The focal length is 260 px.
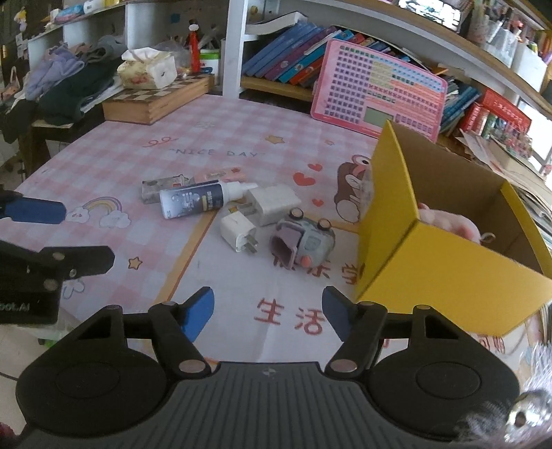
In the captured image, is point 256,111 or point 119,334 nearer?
point 119,334

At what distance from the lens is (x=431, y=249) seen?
161 millimetres

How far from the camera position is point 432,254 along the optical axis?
163mm

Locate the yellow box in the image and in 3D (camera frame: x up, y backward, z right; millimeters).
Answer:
(445, 263), at (-25, -165, 139)

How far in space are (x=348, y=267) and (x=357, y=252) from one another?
0.027 meters

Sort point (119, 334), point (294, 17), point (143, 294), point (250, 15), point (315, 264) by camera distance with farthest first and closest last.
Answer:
point (250, 15), point (294, 17), point (315, 264), point (143, 294), point (119, 334)

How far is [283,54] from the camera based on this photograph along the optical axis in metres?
0.557

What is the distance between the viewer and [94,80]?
446mm

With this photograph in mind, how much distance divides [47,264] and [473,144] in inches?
28.78

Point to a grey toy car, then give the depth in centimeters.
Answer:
(304,244), 23.8 centimeters

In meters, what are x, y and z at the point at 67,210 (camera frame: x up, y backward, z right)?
(0.027, -0.270, -0.267)

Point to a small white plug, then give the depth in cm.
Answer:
(238,233), 24.9 cm

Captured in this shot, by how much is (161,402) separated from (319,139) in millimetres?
503

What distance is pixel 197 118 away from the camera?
0.481 meters

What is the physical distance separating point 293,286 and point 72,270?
19.1cm

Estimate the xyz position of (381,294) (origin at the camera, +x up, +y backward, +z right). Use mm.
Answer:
(-58, -214, 104)

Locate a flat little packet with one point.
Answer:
(162, 185)

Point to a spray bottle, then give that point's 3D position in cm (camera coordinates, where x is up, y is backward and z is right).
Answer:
[197, 200], at (3.2, -27.4, -7.6)

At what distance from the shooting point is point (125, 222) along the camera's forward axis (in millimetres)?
269

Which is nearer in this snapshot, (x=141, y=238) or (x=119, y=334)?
(x=119, y=334)

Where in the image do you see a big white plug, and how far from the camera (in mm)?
(273, 204), 282 mm

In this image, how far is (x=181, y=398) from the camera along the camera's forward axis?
4.3cm

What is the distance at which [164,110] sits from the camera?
1.526 ft
